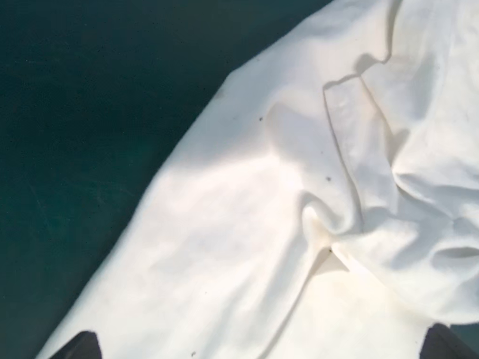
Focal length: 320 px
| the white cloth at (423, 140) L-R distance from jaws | right by 11cm |
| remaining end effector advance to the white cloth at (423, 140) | 12cm |
